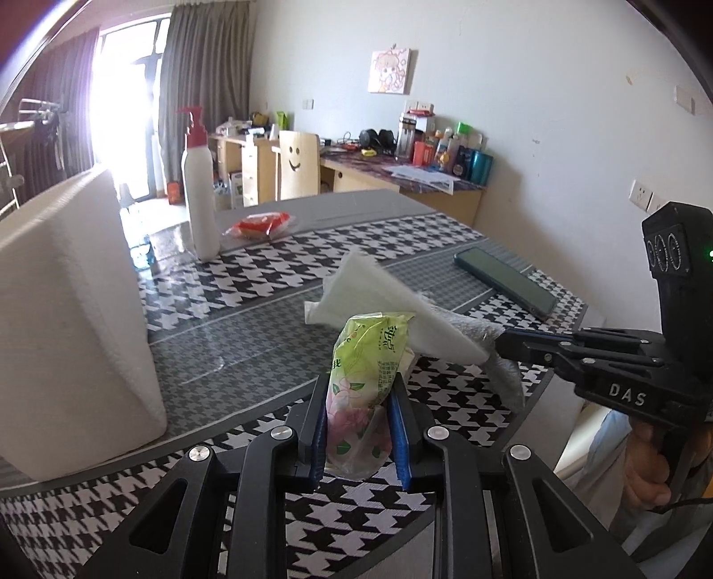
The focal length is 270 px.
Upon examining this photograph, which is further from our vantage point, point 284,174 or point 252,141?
point 252,141

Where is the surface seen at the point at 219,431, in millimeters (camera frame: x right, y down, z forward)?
(-96, 84, 160)

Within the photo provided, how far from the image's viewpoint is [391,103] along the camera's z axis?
1.225 metres

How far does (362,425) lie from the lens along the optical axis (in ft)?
0.333

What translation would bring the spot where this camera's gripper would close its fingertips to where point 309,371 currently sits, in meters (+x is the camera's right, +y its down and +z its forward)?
(-0.039, 0.014, 0.083)

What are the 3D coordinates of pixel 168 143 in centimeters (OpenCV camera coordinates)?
(-231.0, -202.7, 225.9)

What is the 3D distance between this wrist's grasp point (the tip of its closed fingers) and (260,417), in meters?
0.092

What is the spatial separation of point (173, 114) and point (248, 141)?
1978mm

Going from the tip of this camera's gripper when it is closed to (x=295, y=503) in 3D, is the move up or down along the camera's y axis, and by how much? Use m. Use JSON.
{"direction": "down", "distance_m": 0.082}

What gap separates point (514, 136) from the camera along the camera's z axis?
2.753 ft

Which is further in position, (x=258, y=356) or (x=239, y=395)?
(x=258, y=356)

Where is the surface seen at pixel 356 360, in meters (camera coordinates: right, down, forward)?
(-0.001, 0.020, 0.107)

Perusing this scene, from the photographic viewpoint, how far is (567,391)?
0.719 feet

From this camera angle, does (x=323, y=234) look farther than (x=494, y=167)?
No

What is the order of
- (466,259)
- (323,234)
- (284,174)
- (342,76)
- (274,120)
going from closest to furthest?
(466,259) → (323,234) → (284,174) → (342,76) → (274,120)

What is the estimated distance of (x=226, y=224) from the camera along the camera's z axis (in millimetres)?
406

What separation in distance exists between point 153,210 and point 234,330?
3.271 meters

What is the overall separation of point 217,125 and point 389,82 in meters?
2.638

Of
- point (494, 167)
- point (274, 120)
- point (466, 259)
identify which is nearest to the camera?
point (466, 259)

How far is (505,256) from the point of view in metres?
0.443

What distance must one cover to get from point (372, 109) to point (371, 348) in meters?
1.742

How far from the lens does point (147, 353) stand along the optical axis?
0.577 ft

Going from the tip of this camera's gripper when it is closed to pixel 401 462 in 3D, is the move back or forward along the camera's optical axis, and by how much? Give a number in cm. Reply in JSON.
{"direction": "back", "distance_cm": 5.3}

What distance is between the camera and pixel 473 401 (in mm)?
206

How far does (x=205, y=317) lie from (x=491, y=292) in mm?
346

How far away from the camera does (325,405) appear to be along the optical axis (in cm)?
10.0

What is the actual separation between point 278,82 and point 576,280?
2964mm
